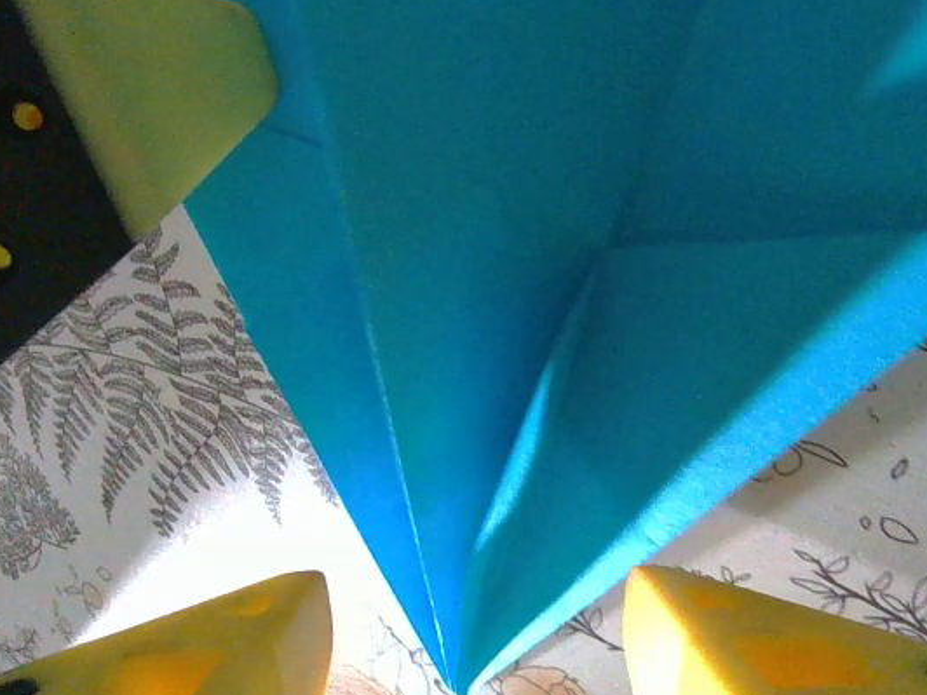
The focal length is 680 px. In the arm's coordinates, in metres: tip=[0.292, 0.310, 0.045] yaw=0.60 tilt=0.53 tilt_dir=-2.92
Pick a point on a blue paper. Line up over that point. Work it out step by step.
Blue paper: pixel (657, 178)
Where the gripper would land: (525, 546)
Gap right in the image ~ 0.016 m
Gap up in the image ~ 0.056 m
Image right, in the arm's axes = (cos(yaw), sin(yaw)) = (cos(0.60), sin(0.60)) = (0.825, 0.565)
Image up, in the arm's axes = (-sin(yaw), cos(yaw)) = (-0.565, 0.825)
Move = gap right * image right + gap up * image up = 0.016 * (0.825, 0.565) + 0.056 * (-0.565, 0.825) = (-0.018, 0.055) m
Target = tip + move = (0.292, 0.310) + (-0.018, 0.055) = (0.274, 0.365) m
Distance to move = sqrt((-0.018)**2 + 0.055**2) = 0.058 m
Lined up to begin with (within 0.02 m)? 0.058 >= 0.02, so no
